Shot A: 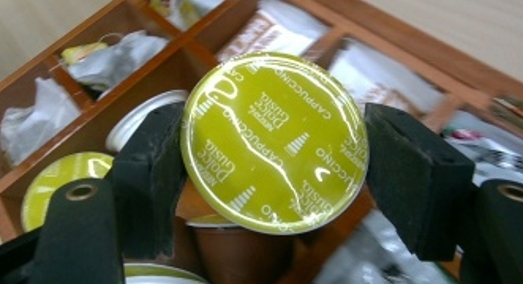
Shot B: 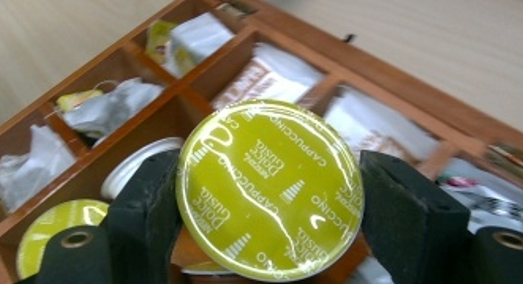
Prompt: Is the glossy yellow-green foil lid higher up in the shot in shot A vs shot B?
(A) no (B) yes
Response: B

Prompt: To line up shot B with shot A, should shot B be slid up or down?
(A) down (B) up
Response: B

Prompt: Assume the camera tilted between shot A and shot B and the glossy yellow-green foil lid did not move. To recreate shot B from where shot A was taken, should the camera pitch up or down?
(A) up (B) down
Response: A

